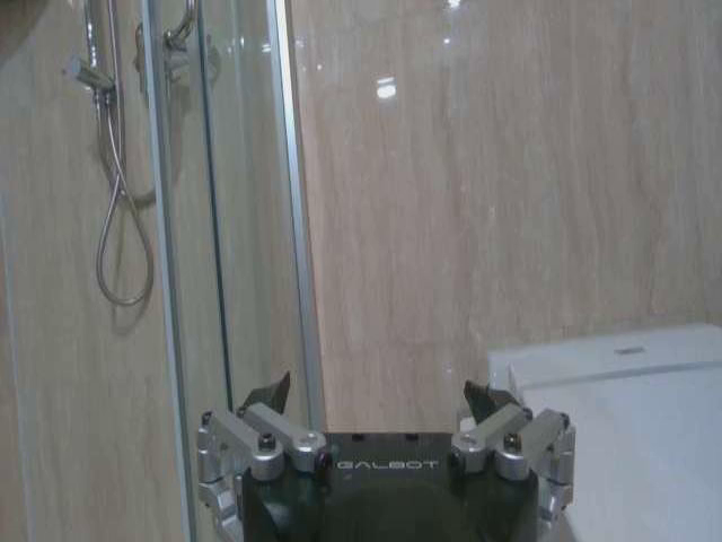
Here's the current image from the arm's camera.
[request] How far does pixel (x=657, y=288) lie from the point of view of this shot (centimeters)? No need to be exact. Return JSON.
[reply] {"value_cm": 76}
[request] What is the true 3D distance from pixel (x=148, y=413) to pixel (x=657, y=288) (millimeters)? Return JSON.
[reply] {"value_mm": 1214}
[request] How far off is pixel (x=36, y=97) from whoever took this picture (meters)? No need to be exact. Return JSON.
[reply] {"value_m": 1.01}
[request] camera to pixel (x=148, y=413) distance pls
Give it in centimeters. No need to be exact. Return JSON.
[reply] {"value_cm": 94}
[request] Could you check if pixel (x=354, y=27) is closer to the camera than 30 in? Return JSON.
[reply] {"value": false}
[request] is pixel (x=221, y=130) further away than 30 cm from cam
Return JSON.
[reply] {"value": true}
